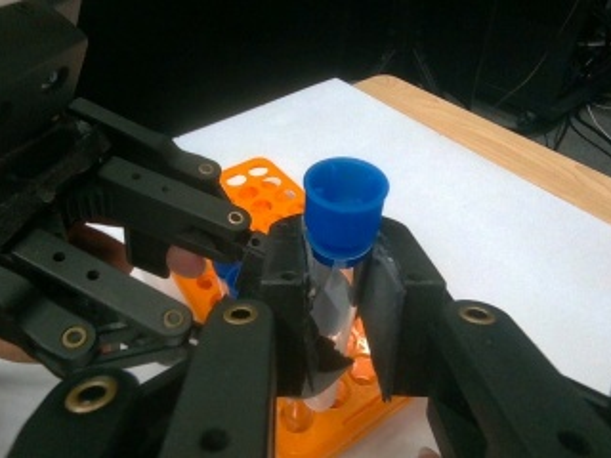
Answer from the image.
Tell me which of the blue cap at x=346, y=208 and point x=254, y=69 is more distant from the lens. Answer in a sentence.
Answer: Given the blue cap at x=346, y=208 and point x=254, y=69, the farther one from the lens is point x=254, y=69.
